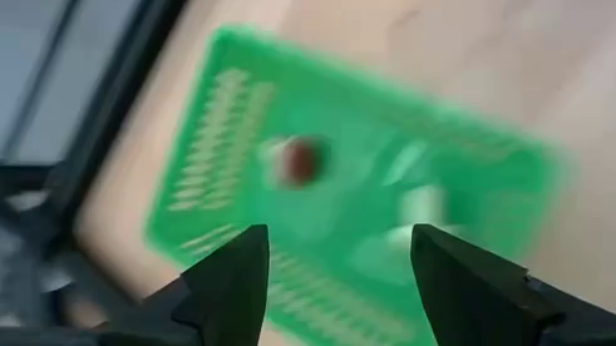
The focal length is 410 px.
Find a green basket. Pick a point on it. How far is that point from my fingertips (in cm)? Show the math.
Where the fingertips would meet: at (341, 250), depth ~ 11.0 cm
Green basket: at (275, 201), depth ~ 23.6 cm
Forward = object depth - fingertip depth = 23.6 - 11.0 = 12.6 cm
Right of the fingertips ~ -2.7 cm
Down from the fingertips ~ -0.7 cm
Distance = sqrt(forward**2 + right**2 + down**2) = sqrt(12.6**2 + (-2.7)**2 + (-0.7)**2) = 12.9 cm
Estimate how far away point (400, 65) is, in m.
0.211
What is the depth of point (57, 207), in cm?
27.7
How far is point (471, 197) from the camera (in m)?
0.200
